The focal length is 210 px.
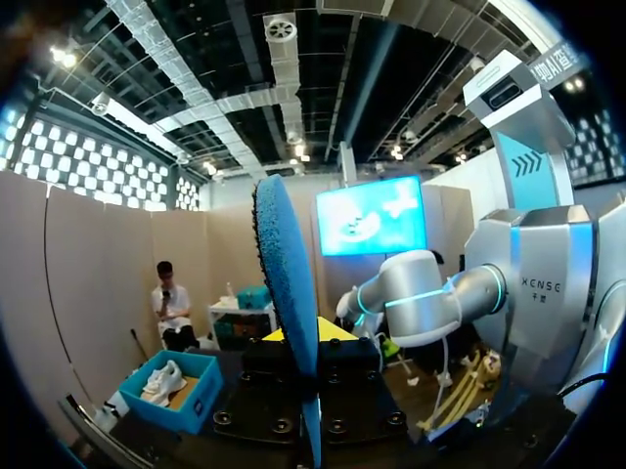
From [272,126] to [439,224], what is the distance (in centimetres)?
493.9

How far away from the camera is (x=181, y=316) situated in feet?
6.190

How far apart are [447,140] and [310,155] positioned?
189.22 inches

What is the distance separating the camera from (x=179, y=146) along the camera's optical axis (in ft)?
15.745

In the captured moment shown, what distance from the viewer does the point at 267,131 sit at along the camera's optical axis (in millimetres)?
5556

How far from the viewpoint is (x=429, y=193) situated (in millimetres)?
2116

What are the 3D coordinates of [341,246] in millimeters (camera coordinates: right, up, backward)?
(298, -74, -2027)

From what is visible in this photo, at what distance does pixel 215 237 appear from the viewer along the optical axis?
2622mm

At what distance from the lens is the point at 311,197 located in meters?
2.393

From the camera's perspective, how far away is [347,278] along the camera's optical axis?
228.2cm

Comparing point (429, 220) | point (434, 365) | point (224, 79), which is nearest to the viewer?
point (434, 365)

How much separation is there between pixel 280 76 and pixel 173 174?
202.04 inches

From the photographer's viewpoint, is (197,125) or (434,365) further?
(197,125)

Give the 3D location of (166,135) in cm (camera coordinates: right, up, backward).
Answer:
(-394.6, 283.5, -408.8)

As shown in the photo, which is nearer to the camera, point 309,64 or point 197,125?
point 309,64

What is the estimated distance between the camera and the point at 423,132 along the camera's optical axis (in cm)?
526.1

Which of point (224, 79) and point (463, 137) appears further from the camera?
point (463, 137)

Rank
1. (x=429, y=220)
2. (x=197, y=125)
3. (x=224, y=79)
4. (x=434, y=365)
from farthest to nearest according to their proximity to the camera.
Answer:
1. (x=197, y=125)
2. (x=224, y=79)
3. (x=429, y=220)
4. (x=434, y=365)

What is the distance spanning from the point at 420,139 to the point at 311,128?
3563 millimetres

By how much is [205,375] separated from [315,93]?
18.023 ft

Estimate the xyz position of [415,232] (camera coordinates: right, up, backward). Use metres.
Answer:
(0.870, 0.060, -1.587)

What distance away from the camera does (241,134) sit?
4.916m

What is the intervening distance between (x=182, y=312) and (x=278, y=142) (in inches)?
216.18
